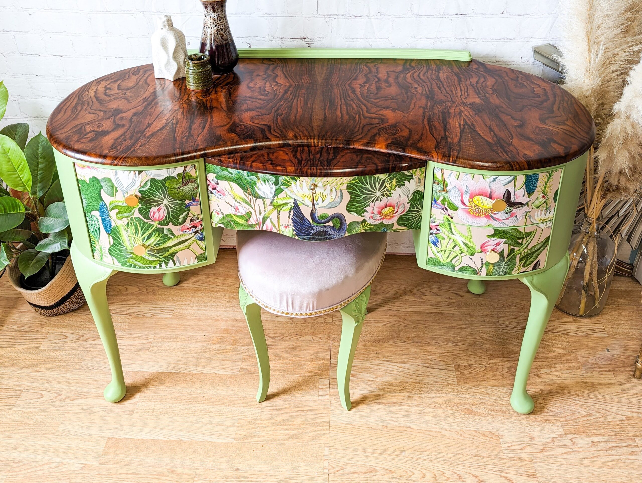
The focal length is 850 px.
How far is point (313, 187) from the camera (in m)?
1.840
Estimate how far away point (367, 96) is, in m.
2.044
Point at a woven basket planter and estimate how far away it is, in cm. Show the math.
Position in the image: (52, 292)
Edges: (11, 283), (84, 297)
Span in the image = sqrt((84 - 11)**2 + (297 - 283)**2) = 74 px
True span ~ 21.4 cm
Depth = focal length * true span / span in the image = 850 * 21.4 / 74 = 245.8 cm
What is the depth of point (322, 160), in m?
1.826
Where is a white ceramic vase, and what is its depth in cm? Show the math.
Position in the image: (168, 50)
Edges: (166, 15), (170, 79)
Span in the image = sqrt((170 - 166)**2 + (79 - 15)**2) = 64 px
True span ~ 15.9 cm
Depth = focal length * true span / span in the image = 850 * 15.9 / 64 = 211.2 cm
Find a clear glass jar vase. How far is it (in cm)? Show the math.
Position in the image: (588, 270)
Edges: (580, 316), (594, 222)
Span in the image = sqrt((594 - 580)**2 + (316 - 222)**2) = 95 px
True span ~ 27.2 cm
Depth = focal length * true span / span in the image = 850 * 27.2 / 95 = 243.4 cm
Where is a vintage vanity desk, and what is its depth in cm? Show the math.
Position in the image: (324, 164)
Edges: (58, 168), (582, 172)
Span in the image = sqrt((582 - 58)**2 + (172 - 168)**2) = 524 px
True span ~ 117.5 cm
Depth = focal length * true span / span in the image = 850 * 117.5 / 524 = 190.6 cm
